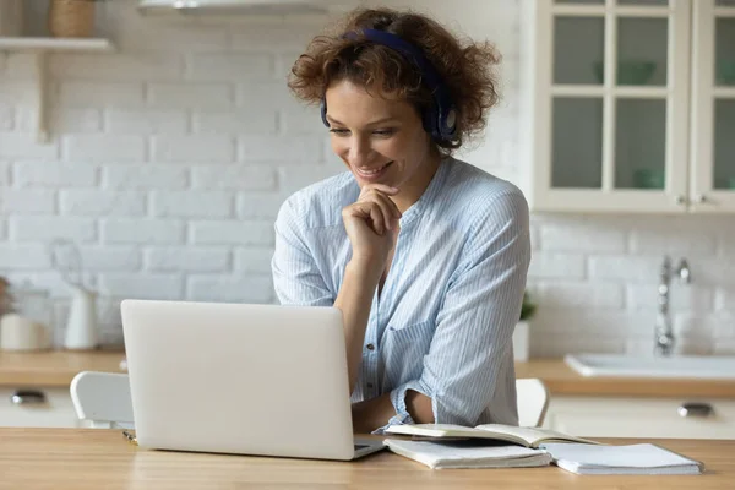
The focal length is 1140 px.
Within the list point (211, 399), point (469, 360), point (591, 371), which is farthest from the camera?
point (591, 371)

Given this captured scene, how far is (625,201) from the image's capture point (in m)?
3.60

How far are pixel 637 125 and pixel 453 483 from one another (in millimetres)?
2299

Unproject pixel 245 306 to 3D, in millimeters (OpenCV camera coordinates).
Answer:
(-175, 89, 1639)

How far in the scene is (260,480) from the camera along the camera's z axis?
1556 mm

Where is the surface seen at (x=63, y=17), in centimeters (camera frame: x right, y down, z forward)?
(-100, -74, 374)

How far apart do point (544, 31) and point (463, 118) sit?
1.45 metres

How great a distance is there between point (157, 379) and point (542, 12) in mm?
2251

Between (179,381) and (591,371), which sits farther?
(591,371)

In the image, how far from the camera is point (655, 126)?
362 cm

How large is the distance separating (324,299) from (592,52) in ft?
5.66

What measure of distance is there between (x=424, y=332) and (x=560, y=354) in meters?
1.84

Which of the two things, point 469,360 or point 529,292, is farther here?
point 529,292

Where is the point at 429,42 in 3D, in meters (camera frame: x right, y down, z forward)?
(0.12, -0.38, 2.16)

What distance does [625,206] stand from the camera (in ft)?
11.8

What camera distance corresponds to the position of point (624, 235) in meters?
3.91

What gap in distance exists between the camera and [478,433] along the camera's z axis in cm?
172

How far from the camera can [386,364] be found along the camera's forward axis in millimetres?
2193

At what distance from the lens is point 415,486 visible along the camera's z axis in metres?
1.53

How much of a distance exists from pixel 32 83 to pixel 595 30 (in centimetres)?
189

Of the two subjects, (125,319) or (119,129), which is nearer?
(125,319)

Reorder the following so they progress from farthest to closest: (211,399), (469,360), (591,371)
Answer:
(591,371) > (469,360) > (211,399)

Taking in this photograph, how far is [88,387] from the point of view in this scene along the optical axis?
7.30ft
